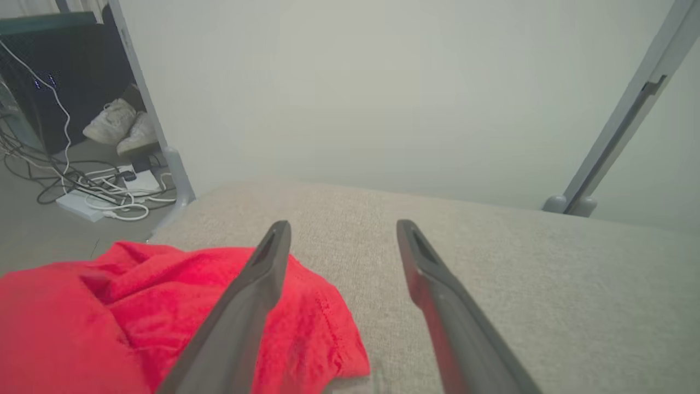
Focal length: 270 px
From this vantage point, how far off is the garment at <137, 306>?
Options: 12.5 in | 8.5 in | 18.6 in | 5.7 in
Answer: 5.7 in
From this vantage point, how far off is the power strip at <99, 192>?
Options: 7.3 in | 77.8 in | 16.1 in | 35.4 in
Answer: 35.4 in
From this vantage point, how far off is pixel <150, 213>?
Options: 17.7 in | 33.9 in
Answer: 33.9 in
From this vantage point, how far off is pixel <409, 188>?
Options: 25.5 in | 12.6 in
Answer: 25.5 in
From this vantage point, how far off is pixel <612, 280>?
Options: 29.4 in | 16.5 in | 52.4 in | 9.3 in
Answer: 9.3 in
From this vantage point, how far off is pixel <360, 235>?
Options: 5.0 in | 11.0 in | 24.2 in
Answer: 11.0 in
